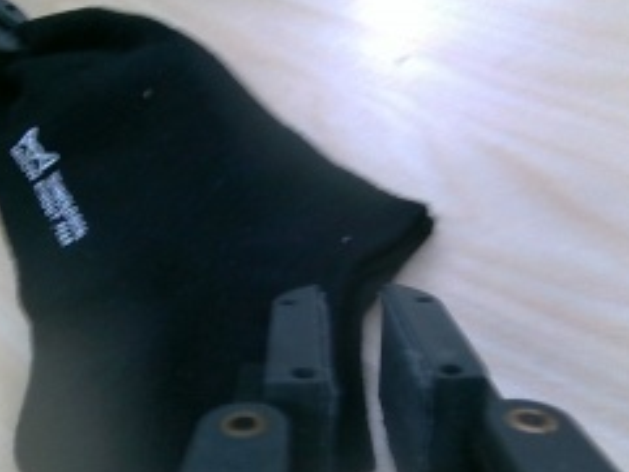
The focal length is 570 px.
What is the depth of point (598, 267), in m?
0.13
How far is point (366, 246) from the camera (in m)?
0.12
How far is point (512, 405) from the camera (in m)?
0.07
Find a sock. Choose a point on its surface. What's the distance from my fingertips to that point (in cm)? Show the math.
Where the fingertips would meet: pixel (346, 332), depth ~ 11.2 cm
Sock: pixel (178, 212), depth ~ 14.7 cm
Ahead = object depth - fingertip depth = 14.7 - 11.2 = 3.5 cm
Right of the fingertips ~ -4.1 cm
Down from the fingertips ~ -2.9 cm
Total distance = sqrt(ahead**2 + right**2 + down**2) = sqrt(3.5**2 + (-4.1)**2 + (-2.9)**2) = 6.1 cm
